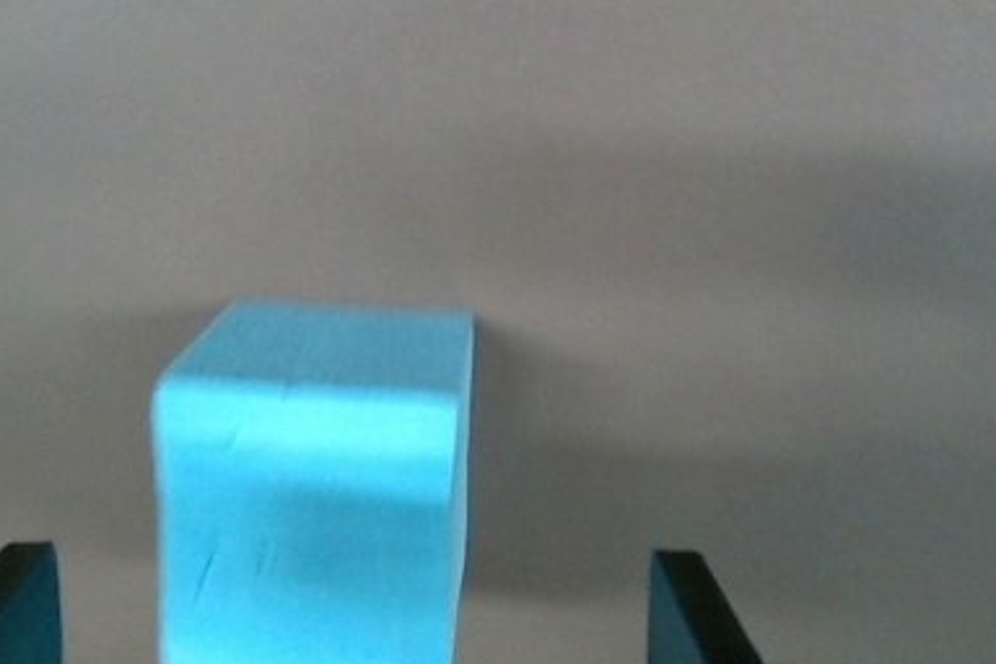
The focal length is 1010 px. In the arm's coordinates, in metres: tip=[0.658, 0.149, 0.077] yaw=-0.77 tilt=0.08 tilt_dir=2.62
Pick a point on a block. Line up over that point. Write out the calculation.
Block: pixel (309, 424)
Going straight down, the gripper lands at: (381, 504)
Gap right in the picture ≈ -0.014 m
Gap up in the picture ≈ 0.016 m
Picture right, in the arm's axes = (cos(yaw), sin(yaw)) = (cos(-0.77), sin(-0.77)) = (0.718, -0.696)
Picture up, in the arm's axes = (-sin(yaw), cos(yaw)) = (0.696, 0.718)
Move = gap right × picture right + gap up × picture up = -0.014 × (0.718, -0.696) + 0.016 × (0.696, 0.718) = (0.001, 0.021) m
Goal = tip + move = (0.658, 0.149) + (0.001, 0.021) = (0.659, 0.170) m
Distance to move = √(0.001² + 0.021²) = 0.021 m
Lined up already (within 0.02 m)? 0.021 ≥ 0.02, so no
